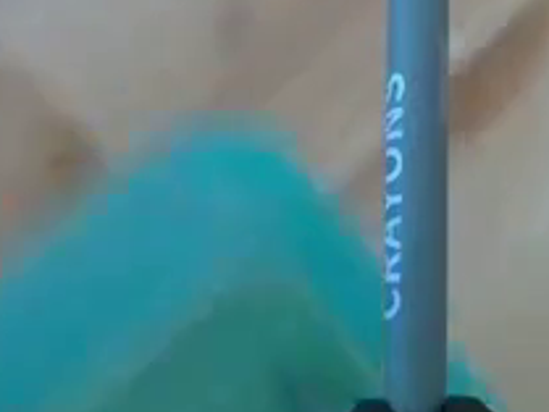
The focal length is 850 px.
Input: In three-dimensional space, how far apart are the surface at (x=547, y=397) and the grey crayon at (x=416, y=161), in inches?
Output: 4.8 inches
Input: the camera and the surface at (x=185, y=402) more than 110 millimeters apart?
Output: yes
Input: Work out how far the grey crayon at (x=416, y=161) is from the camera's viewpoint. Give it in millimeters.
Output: 98 millimeters
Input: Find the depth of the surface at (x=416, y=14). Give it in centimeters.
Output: 9.9 centimeters
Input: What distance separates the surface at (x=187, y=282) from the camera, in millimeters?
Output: 213 millimeters
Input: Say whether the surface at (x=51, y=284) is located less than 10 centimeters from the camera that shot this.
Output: no
